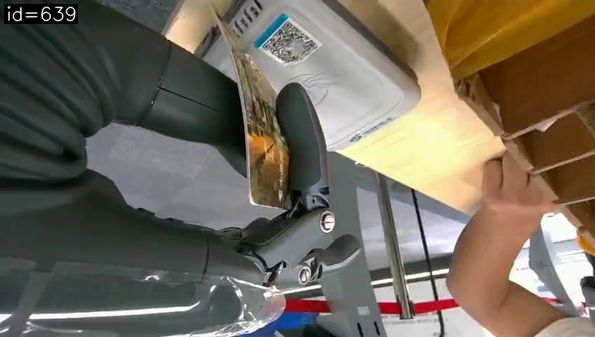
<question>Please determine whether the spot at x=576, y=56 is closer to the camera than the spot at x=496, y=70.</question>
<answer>Yes.</answer>
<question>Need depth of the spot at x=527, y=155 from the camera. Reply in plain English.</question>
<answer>Close to 14.6 centimeters.</answer>
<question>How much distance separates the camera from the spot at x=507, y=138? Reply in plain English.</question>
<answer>It's 13.7 centimeters away.</answer>
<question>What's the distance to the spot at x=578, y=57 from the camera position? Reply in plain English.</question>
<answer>Depth: 12.5 centimeters.</answer>
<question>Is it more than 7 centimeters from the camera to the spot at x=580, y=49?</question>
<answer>Yes.</answer>
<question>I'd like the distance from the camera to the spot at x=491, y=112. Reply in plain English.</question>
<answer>It's 13.4 centimeters away.</answer>
